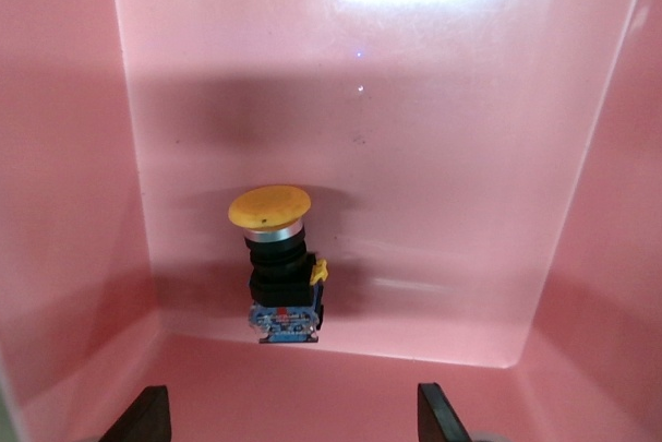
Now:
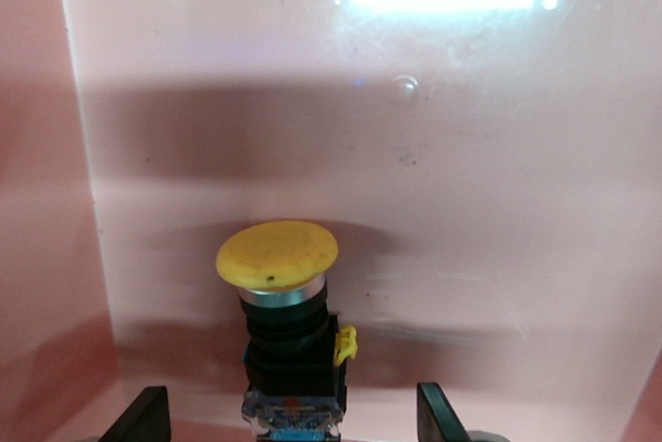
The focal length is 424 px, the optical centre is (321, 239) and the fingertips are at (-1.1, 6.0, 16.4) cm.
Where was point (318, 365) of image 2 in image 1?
[299, 283]
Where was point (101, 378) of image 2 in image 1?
[144, 307]
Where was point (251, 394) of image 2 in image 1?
[254, 307]
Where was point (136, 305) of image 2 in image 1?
[170, 250]
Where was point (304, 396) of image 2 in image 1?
[291, 306]
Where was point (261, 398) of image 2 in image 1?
[261, 309]
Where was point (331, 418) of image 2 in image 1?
[310, 323]
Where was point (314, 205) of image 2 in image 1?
[296, 174]
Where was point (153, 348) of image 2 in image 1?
[182, 283]
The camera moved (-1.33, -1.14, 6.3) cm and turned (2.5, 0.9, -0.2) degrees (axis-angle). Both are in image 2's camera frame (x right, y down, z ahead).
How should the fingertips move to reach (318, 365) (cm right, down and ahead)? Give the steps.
Same point in image 1: (299, 283)
Lens distortion: small
Without the rotation = (299, 283) rotated by (-2.5, -0.9, 0.2) degrees = (292, 302)
Disparity in y = 302 − 365 = -63 px
Pixels from centre = 302 − 239 = 63 px
Depth = (focal length × move down − pixels from centre × move ahead) / disparity = (424 × (-1.14) − 63 × 6.3) / (-63) = (-483.36 − 396.9) / (-63) = -880.26 / (-63) = 14.0 cm
Right of the camera = (x − centre x) × depth / focal length = (318 − 321) × 14.0 / 424 = -0.1 cm
Down from the camera = (y − centre y) × depth / focal length = (365 − 239) × 14.0 / 424 = 4.2 cm
Offset = (right, down, depth) − fingertips = (-0.1, 4.2, 14.0) − (-1.1, 6.0, 16.4) = (1.0, -1.8, -2.4) cm
Between the fingers? no
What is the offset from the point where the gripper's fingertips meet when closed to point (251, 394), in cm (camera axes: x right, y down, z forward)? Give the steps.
Same point in image 1: (254, 307)
Lens distortion: small
Without the rotation = (254, 307) rotated by (-2.5, -0.9, 0.2) degrees = (246, 326)
Disparity in y = 326 − 394 = -68 px
Pixels from centre = 326 − 239 = 87 px
Depth = (focal length × move down − pixels from centre × move ahead) / disparity = (424 × (-1.14) − 87 × 6.3) / (-68) = (-483.36 − 548.1) / (-68) = -1031.46 / (-68) = 15.2 cm
Right of the camera = (x − centre x) × depth / focal length = (251 − 321) × 15.2 / 424 = -2.5 cm
Down from the camera = (y − centre y) × depth / focal length = (394 − 239) × 15.2 / 424 = 5.6 cm
Offset = (right, down, depth) − fingertips = (-2.5, 5.6, 15.2) − (-1.1, 6.0, 16.4) = (-1.4, -0.4, -1.2) cm
Between the fingers? yes
